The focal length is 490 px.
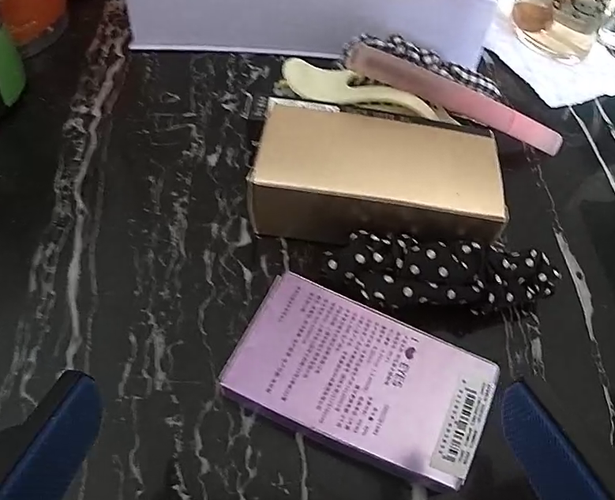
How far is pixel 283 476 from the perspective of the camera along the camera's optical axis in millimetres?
156

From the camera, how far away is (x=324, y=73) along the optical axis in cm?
22.3

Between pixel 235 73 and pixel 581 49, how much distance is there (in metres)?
0.249

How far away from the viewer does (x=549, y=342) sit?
19.0 cm

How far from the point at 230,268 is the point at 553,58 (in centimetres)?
28.2

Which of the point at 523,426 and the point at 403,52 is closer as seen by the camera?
the point at 523,426

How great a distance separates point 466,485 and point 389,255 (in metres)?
0.091

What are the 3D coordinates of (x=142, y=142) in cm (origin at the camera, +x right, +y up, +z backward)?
(-8.4, 5.5, -23.3)

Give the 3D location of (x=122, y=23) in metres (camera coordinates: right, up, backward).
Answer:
(-0.129, 0.158, -0.295)

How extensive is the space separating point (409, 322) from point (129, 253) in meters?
0.121

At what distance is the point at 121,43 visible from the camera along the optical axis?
0.921ft

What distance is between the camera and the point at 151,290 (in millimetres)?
191

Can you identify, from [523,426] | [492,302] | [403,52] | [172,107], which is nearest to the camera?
[523,426]

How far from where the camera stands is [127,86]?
0.257 m

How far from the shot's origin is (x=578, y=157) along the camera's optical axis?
25.4 cm

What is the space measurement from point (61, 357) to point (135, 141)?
11.7 cm

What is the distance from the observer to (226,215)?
0.213 meters

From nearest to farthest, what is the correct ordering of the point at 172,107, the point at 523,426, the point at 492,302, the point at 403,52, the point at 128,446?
the point at 523,426 < the point at 128,446 < the point at 492,302 < the point at 403,52 < the point at 172,107

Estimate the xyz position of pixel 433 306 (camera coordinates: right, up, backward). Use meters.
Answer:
(0.053, -0.023, -0.196)

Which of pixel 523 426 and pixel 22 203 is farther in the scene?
pixel 22 203

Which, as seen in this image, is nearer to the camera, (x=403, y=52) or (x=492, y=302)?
(x=492, y=302)

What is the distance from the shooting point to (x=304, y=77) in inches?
8.64

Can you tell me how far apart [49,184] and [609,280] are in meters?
0.284
